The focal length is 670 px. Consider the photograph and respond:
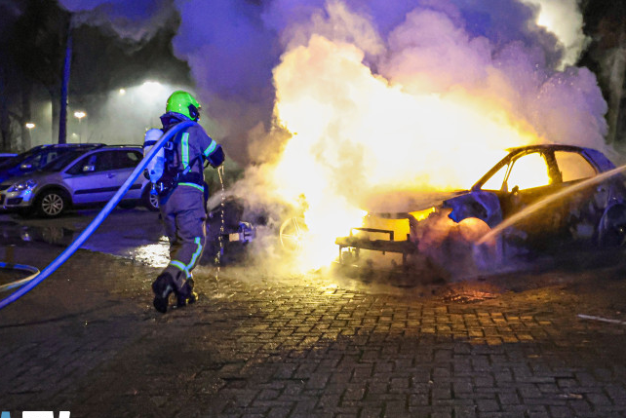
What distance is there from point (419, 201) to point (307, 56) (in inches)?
136

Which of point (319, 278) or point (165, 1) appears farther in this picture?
point (165, 1)

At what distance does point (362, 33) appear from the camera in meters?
9.63

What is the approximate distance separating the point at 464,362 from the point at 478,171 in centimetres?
485

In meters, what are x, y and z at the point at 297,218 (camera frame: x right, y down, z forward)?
(-0.18, 0.12, 9.19)

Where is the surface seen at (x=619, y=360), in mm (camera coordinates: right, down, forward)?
(2153, 1067, 4591)

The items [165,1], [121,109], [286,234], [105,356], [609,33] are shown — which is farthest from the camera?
[121,109]

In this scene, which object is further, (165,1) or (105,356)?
(165,1)

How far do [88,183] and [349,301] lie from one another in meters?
10.2

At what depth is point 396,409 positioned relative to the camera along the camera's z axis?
389 cm

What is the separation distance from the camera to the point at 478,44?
32.1 ft

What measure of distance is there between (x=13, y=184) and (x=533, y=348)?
1263 centimetres

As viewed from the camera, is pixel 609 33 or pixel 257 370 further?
pixel 609 33

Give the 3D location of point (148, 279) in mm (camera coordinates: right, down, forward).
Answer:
(-1873, 796, 8278)

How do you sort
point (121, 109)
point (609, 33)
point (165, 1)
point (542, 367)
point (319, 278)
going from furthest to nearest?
point (121, 109) > point (609, 33) > point (165, 1) > point (319, 278) > point (542, 367)

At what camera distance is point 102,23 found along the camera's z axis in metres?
13.6

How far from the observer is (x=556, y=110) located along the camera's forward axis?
10.6m

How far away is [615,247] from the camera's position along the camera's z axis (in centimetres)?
893

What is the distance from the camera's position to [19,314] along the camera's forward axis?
6.79 metres

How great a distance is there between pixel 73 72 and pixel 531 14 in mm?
25418

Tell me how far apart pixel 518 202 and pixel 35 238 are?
27.2ft

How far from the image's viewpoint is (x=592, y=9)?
16243 millimetres

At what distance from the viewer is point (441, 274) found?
7556mm
